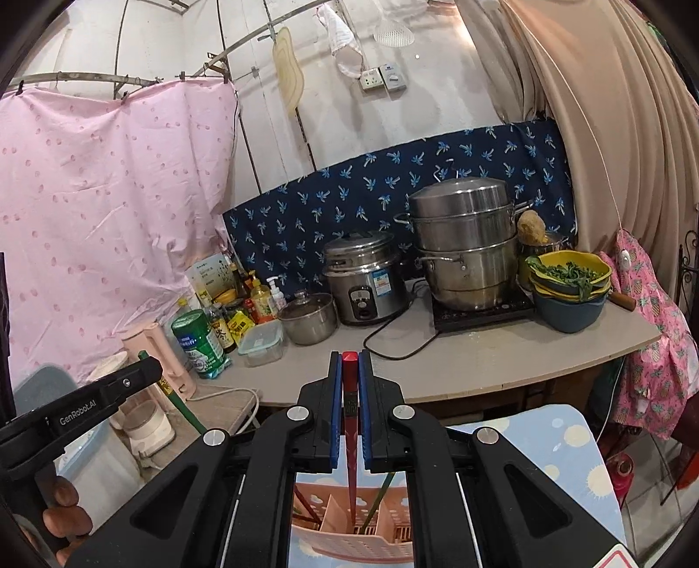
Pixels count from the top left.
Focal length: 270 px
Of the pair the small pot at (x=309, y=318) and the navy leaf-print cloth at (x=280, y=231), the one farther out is the navy leaf-print cloth.
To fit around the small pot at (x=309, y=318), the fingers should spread 18 cm.
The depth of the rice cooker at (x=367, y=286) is 78 cm.
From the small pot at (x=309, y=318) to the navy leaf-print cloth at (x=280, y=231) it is 48 cm.
